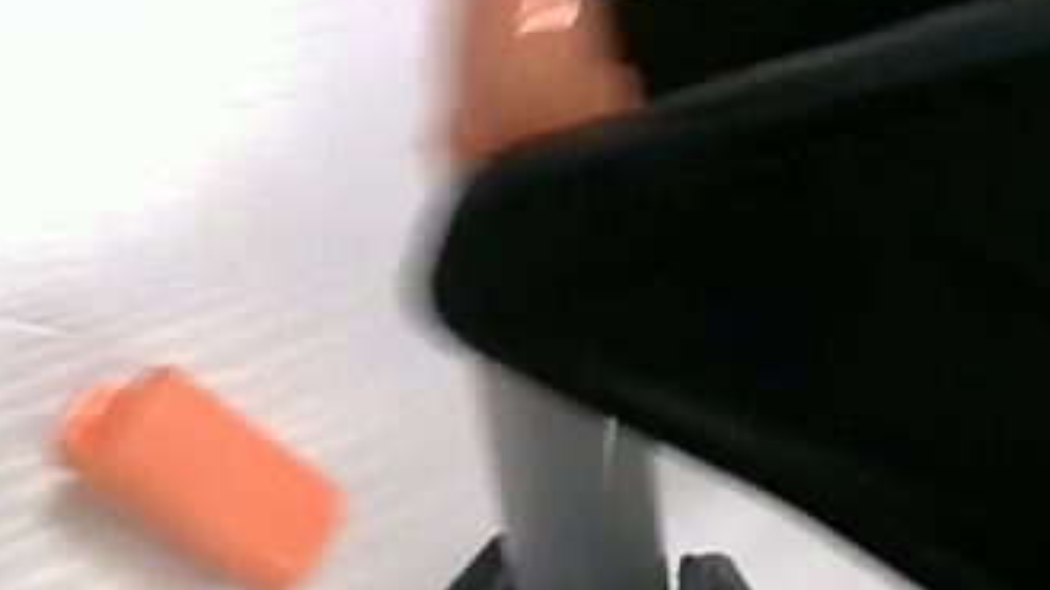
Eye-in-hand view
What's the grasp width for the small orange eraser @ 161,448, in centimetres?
Somewhere near 2.3 centimetres.
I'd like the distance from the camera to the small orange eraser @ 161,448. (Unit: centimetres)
The depth is 19.8 centimetres.
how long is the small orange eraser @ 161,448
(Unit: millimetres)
Estimated 47 millimetres.
